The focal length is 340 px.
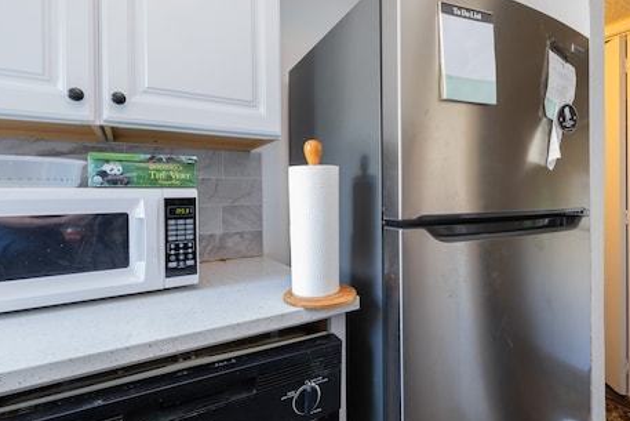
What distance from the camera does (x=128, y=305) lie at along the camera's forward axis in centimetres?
88

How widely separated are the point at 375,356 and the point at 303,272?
0.27 metres

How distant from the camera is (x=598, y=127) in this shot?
3.68 feet

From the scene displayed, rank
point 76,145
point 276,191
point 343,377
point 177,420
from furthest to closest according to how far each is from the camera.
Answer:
point 276,191, point 76,145, point 343,377, point 177,420

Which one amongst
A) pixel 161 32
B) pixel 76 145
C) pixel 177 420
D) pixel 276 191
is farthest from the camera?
pixel 276 191

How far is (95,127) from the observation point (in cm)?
99

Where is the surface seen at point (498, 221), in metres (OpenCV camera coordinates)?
(0.48, 0.03, 0.86)

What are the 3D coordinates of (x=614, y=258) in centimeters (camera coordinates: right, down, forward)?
(168, 27, 178)

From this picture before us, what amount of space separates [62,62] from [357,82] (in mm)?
711

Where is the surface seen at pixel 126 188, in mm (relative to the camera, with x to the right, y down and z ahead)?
(-465, -59, 912)

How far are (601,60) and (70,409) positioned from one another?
1.72 m

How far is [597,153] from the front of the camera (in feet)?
3.68

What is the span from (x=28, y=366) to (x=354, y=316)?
0.65 m

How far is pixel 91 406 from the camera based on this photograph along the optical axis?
0.60 meters

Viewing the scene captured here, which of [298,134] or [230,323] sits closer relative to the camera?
[230,323]

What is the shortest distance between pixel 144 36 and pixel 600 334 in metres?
1.73

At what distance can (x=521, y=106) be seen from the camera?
84cm

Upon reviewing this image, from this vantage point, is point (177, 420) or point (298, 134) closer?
point (177, 420)

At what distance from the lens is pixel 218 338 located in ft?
2.33

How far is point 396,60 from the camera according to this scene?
721 mm

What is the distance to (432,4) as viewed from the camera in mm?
725

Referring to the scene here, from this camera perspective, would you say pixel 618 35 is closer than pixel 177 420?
No

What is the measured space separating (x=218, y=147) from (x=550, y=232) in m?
1.16
